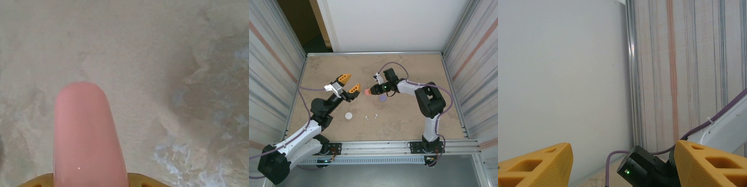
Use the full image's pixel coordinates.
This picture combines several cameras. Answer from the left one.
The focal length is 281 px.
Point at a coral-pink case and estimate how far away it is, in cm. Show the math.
Position in the image: (87, 168)
Edge pixels: (53, 170), (126, 170)
Span in pixels = 126 - 53 = 73 px
Physical span: about 2.1 cm
Distance = focal length * physical span / span in pixels = 281 * 2.1 / 73 = 8.1 cm
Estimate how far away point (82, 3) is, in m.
0.223
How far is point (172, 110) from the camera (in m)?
0.155
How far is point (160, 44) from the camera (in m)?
0.169
